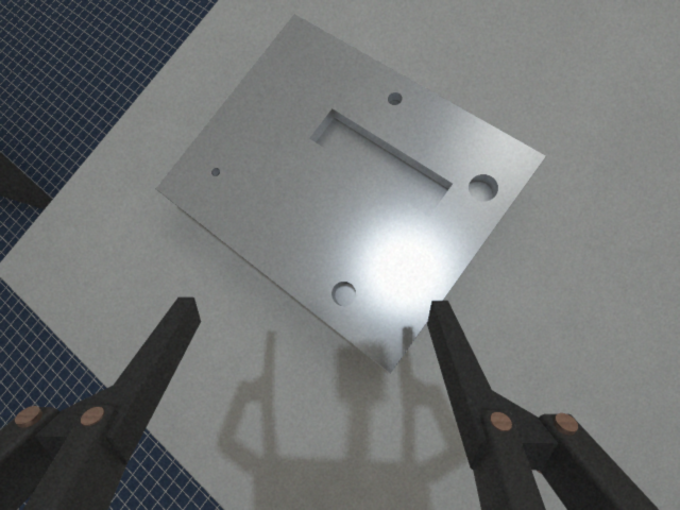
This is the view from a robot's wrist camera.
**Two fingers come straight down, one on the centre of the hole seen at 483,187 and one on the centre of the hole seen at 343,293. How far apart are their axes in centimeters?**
11.3 centimeters

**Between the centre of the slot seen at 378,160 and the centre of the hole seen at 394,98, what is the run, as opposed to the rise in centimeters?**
4.6 centimeters

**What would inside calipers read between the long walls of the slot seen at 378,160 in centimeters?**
2.7 centimeters

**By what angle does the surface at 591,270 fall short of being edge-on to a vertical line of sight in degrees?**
90 degrees

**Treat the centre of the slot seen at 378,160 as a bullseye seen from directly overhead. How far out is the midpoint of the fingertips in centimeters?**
10.4 centimeters

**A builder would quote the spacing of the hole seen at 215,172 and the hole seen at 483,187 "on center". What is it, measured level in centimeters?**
18.5 centimeters

